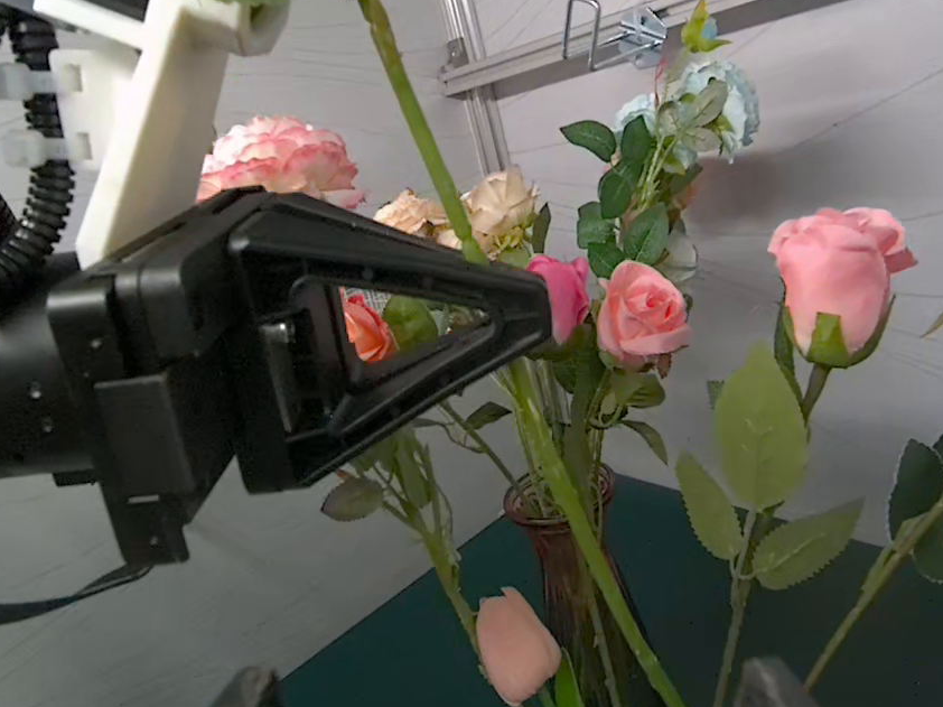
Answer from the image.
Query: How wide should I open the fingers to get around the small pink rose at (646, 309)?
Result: 5 centimetres
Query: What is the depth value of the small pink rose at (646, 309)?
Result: 43 centimetres
